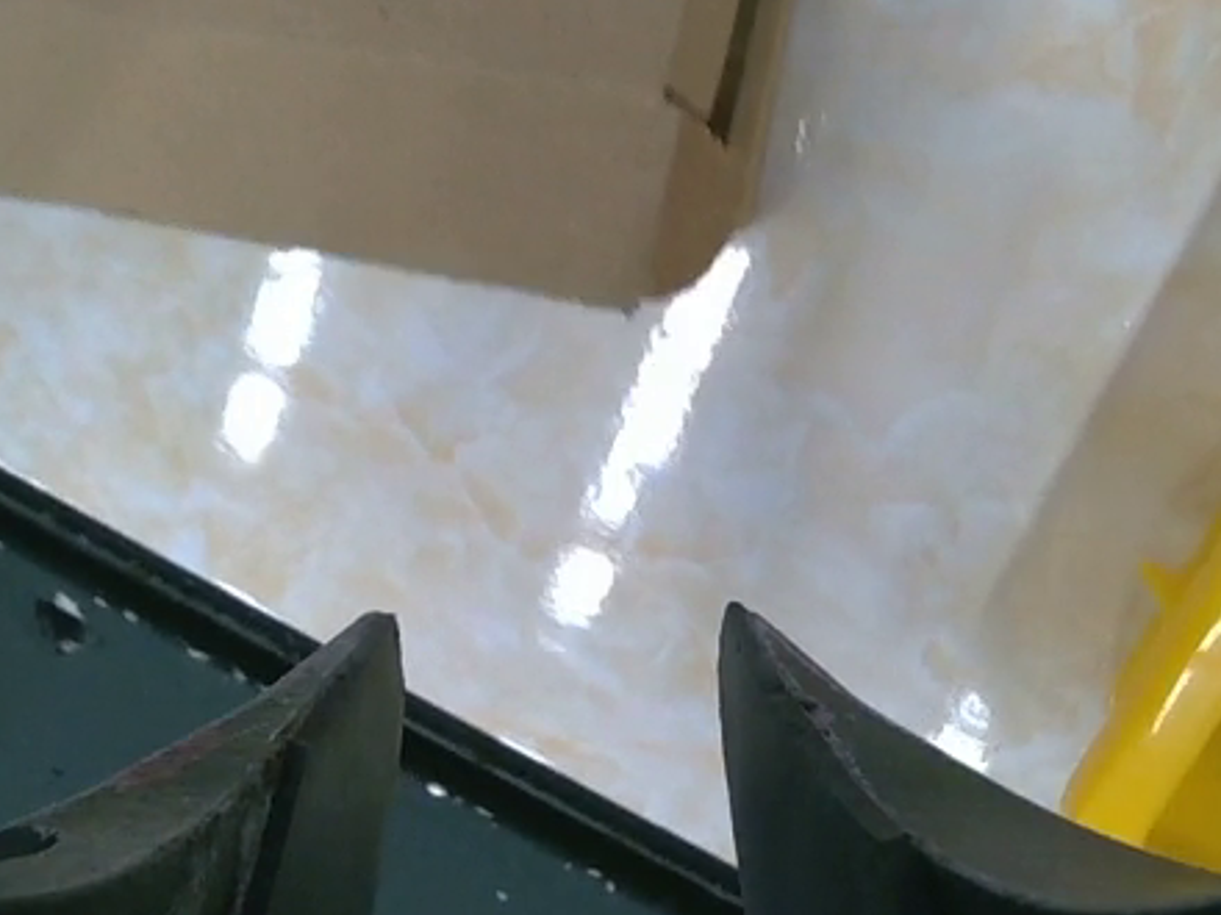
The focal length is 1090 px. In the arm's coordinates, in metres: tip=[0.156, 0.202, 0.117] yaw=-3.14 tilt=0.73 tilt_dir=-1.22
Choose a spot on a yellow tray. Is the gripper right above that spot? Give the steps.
Yellow tray: at (1164, 763)
Where the gripper would land: (701, 483)
Error right in the picture ≈ 0.088 m
Error up in the picture ≈ -0.028 m
Picture right, in the arm's axes = (cos(yaw), sin(yaw)) = (cos(-3.14), sin(-3.14)) = (-1.000, -0.002)
Picture up, in the arm's axes = (-sin(yaw), cos(yaw)) = (0.002, -1.000)
Move = error right × picture right + error up × picture up = 0.088 × (-1.000, -0.002) + (-0.028) × (0.002, -1.000) = (-0.088, 0.028) m
Target = tip + move = (0.156, 0.202) + (-0.088, 0.028) = (0.068, 0.230) m
Distance to move = √((-0.088)² + 0.028²) = 0.092 m
Lined up (within 0.02 m)? 0.092 ≥ 0.02, so no
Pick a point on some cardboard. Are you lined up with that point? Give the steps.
Cardboard: at (462, 42)
Where the gripper would land: (701, 483)
Error right in the picture ≈ -0.021 m
Error up in the picture ≈ 0.080 m
Picture right, in the arm's axes = (cos(yaw), sin(yaw)) = (cos(-3.14), sin(-3.14)) = (-1.000, -0.002)
Picture up, in the arm's axes = (-sin(yaw), cos(yaw)) = (0.002, -1.000)
Move = error right × picture right + error up × picture up = -0.021 × (-1.000, -0.002) + 0.080 × (0.002, -1.000) = (0.021, -0.080) m
Target = tip + move = (0.156, 0.202) + (0.021, -0.080) = (0.177, 0.122) m
Distance to move = √(0.021² + (-0.080)²) = 0.083 m
Lined up (within 0.02 m)? 0.083 ≥ 0.02, so no
